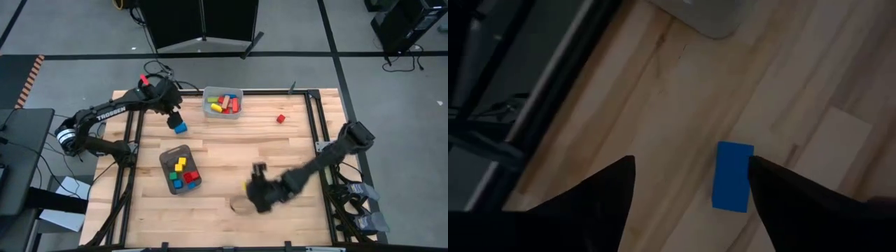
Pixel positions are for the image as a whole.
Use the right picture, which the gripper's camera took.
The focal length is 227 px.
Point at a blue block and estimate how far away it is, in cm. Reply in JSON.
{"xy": [733, 175], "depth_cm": 20.4}
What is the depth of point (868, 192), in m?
0.213
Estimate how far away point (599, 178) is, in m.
0.078
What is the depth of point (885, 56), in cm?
22.0
